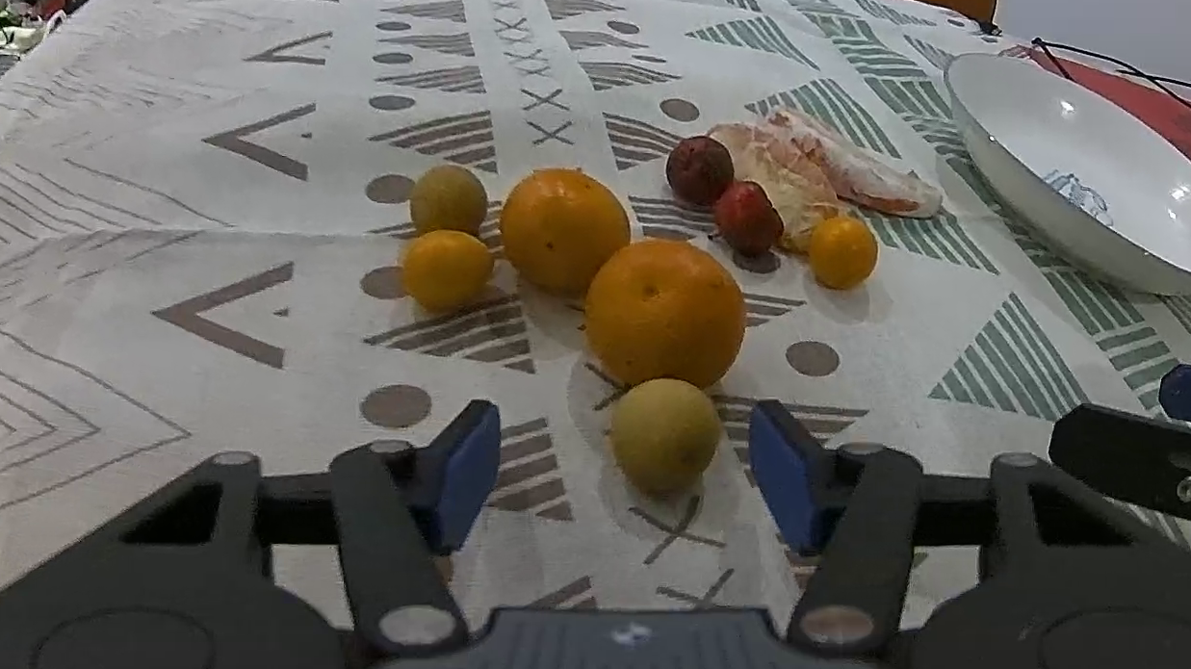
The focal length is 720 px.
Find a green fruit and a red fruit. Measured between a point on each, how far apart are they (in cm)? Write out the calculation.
Green fruit: pixel (446, 195), depth ≈ 22.0 cm
Red fruit: pixel (745, 217), depth ≈ 24.7 cm
Offset in the image plane ≈ 9.8 cm
Depth offset = 24.7 - 22.0 = 2.7 cm
Total distance = sqrt(offset in the image plane^2 + depth offset^2) = sqrt(9.8^2 + 2.7^2) = 10.2 cm
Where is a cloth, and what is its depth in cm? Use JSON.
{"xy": [136, 269], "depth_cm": 19.0}
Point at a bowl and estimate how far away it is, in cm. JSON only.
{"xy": [1088, 173], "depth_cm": 37.2}
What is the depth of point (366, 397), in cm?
17.9
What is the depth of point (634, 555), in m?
0.16
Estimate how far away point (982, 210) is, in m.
0.31
